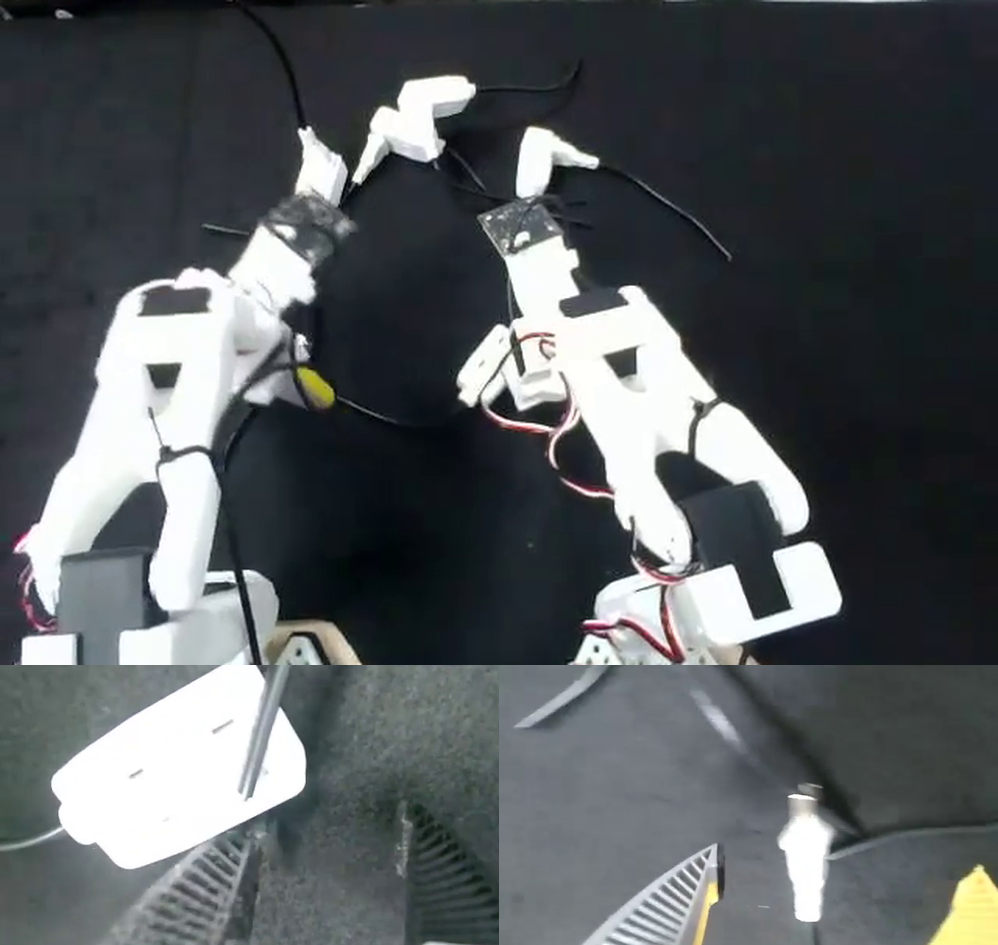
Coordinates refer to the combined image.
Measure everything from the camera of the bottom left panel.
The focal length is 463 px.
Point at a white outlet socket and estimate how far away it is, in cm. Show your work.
Pixel: (179, 777)
Edges: (140, 711), (212, 837)
Apparent span = √((212 - 140)² + (837 - 711)²) = 145 px
Actual span ≈ 3.4 cm
Distance = focal length × actual span / apparent span = 463 × 3.4 / 145 = 10.9 cm
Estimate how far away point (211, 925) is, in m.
0.087
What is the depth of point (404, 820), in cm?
11.2
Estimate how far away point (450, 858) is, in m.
0.104
